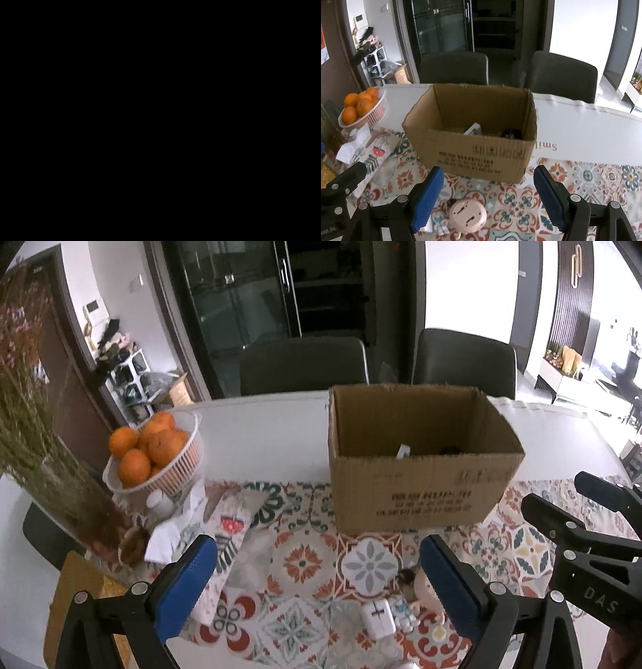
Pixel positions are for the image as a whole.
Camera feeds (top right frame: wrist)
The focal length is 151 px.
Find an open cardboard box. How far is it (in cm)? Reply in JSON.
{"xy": [476, 155], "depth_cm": 25.4}
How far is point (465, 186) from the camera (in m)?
0.321
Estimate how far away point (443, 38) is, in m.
1.345
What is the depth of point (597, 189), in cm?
28.5
